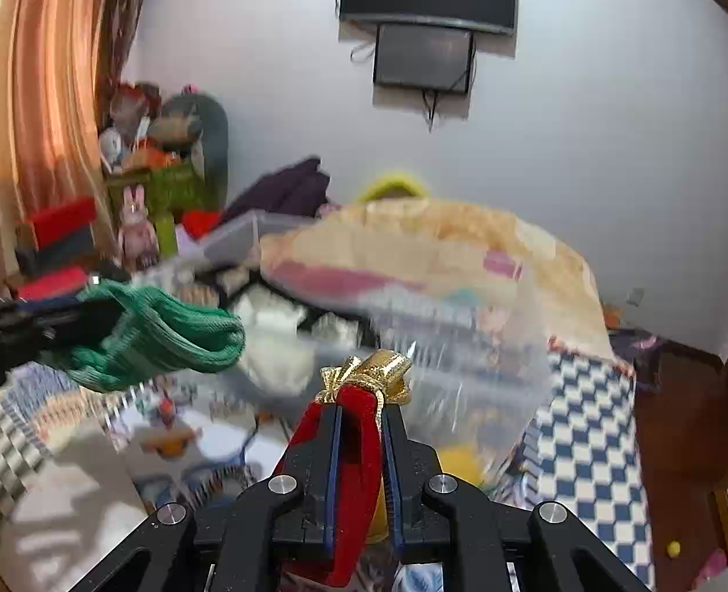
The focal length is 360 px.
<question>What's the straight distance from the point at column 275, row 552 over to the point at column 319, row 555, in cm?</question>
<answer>0.9 centimetres</answer>
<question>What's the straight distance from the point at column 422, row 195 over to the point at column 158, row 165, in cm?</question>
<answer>119.5 centimetres</answer>
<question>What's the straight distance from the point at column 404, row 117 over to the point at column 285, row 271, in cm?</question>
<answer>133.2 centimetres</answer>
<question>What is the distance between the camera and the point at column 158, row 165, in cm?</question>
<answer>134.2 centimetres</answer>
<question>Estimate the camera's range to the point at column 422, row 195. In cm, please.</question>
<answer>153.7 centimetres</answer>
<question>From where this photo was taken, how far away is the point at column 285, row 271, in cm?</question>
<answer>34.4 centimetres</answer>
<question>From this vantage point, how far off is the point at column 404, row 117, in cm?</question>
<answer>141.3 centimetres</answer>
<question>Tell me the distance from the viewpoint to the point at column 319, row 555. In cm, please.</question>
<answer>5.9 centimetres</answer>
